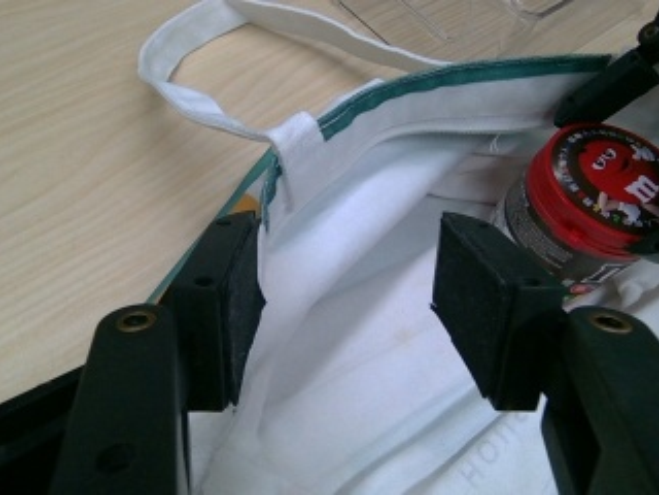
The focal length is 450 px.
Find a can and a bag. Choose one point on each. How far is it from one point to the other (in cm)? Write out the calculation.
Can: pixel (600, 190), depth ≈ 18.4 cm
Bag: pixel (363, 417), depth ≈ 20.1 cm
Gap across the image ≈ 13.9 cm
Depth gap = 20.1 - 18.4 = 1.7 cm
Distance = sqrt(gap across the image^2 + depth gap^2) = sqrt(13.9^2 + 1.7^2) = 14.0 cm
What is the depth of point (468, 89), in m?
0.200
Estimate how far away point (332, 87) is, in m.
0.298
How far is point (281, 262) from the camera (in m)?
0.178
